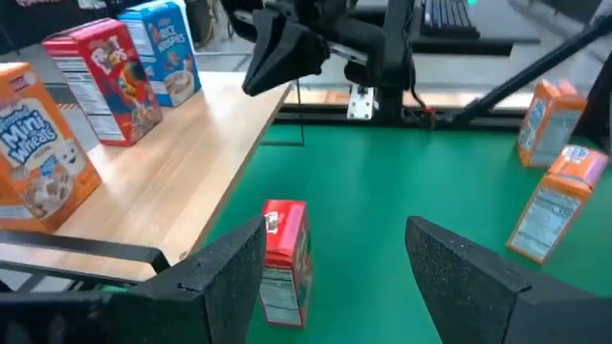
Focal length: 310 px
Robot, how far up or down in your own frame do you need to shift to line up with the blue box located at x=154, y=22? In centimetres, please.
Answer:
Aligning the fingers with the blue box located at x=154, y=22, as seen in the wrist camera, takes a vertical move of 10.4 cm up.
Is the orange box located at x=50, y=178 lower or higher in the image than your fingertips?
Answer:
The orange box located at x=50, y=178 is higher in the image.
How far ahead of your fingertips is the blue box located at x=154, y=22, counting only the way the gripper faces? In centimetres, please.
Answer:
The axial distance from the jaws to the blue box located at x=154, y=22 is 32.9 cm.
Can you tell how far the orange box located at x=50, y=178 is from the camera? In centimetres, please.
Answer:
From the viewpoint of this photo, the orange box located at x=50, y=178 is 25.7 cm away.
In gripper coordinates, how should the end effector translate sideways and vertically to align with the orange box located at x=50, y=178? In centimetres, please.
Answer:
In the end effector's frame, pointing the fingers straight at the orange box located at x=50, y=178 calls for a shift of 22.8 cm to the left and 3.5 cm down.
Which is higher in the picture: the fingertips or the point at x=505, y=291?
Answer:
In the picture, the fingertips appear higher than the point at x=505, y=291.
